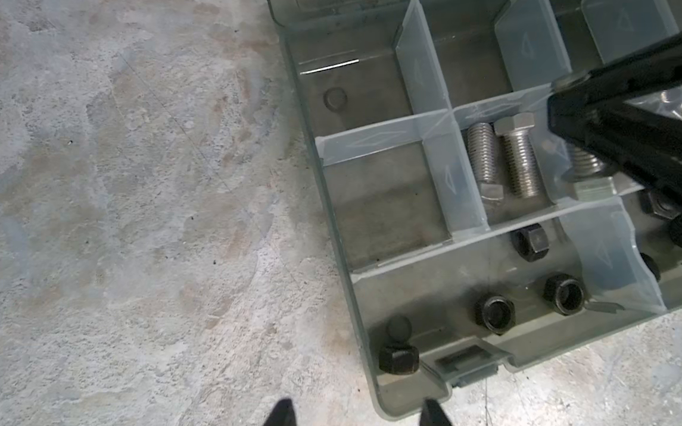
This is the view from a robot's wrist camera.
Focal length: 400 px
How much more remote from the camera is the bare table seen at column 40, row 193 than pixel column 637, row 171? Measure in cm. Number only. 10.2
How much more remote from the camera is pixel column 608, row 369 than pixel column 616, row 81? Measure in cm. Number only. 12.0
How much more remote from the camera is pixel column 301, row 232 than pixel column 556, row 111? Measure in cm. Number only. 9.3
What is the distance between the camera and pixel column 360, row 256? Measure in cm. Number only. 25.0
How far into the scene is pixel column 454, row 178, counting from the camera? Measure in cm. Number only. 22.3
Report the point-to-point distance between the bare table seen at column 40, row 193 and pixel column 454, row 178. Measure in cm. Number only. 24.1
Give the 3D distance separating pixel column 616, row 81 and pixel column 301, row 232. Measure in cm. Number only. 17.7
